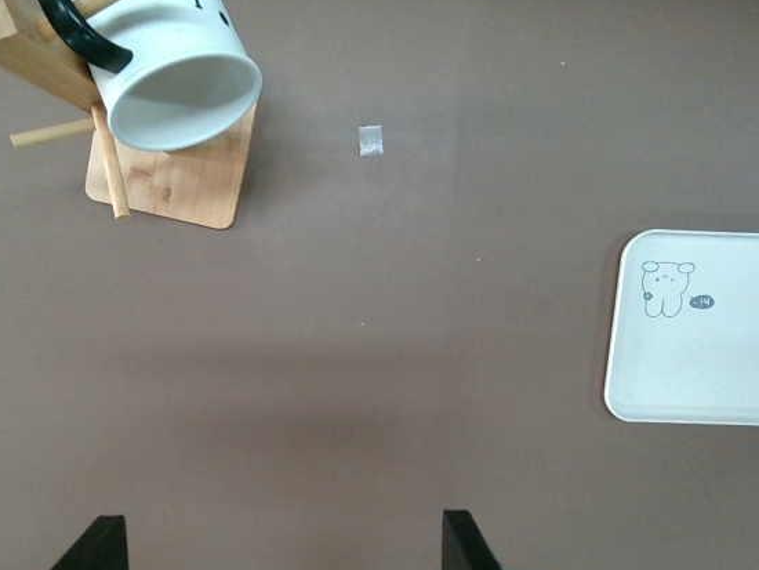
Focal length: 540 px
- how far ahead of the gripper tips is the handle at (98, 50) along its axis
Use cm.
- Approximately 10.8 cm.
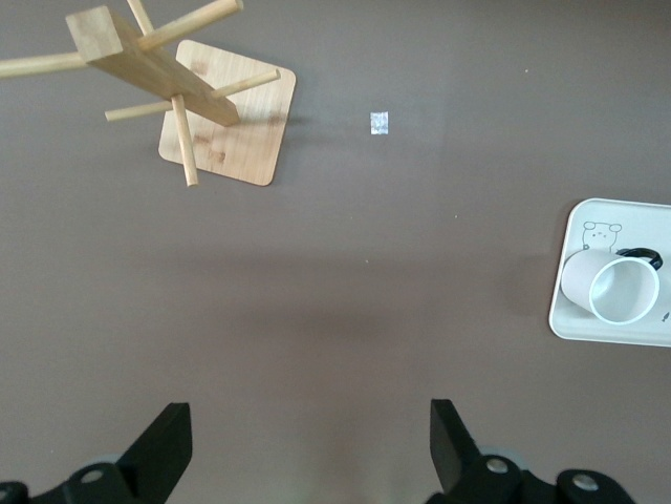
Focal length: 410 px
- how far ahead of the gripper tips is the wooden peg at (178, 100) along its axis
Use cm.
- Approximately 19.8 cm.
